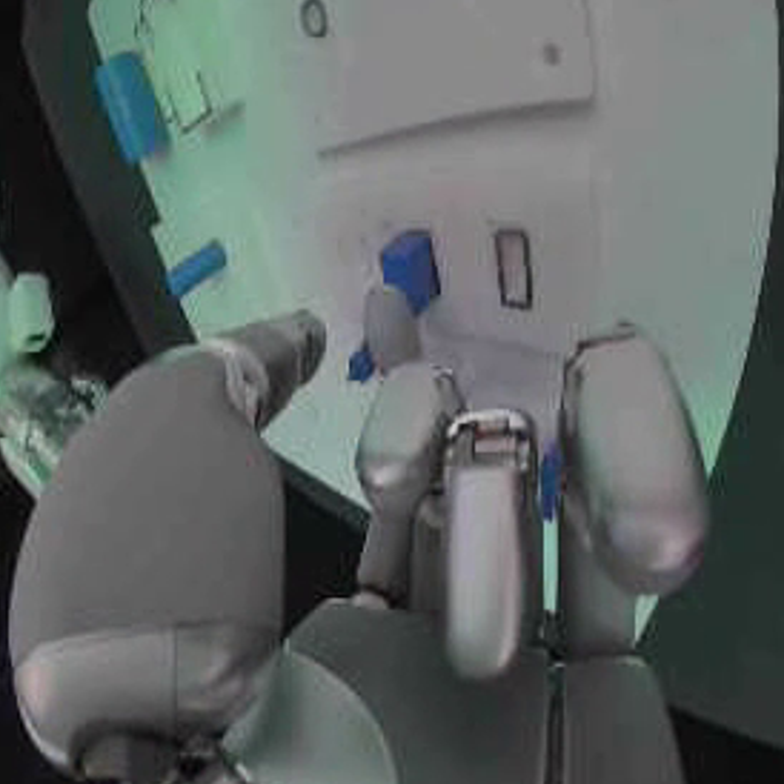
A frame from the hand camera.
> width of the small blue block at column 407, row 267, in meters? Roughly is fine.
0.03 m
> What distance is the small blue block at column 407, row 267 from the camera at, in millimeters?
132 mm
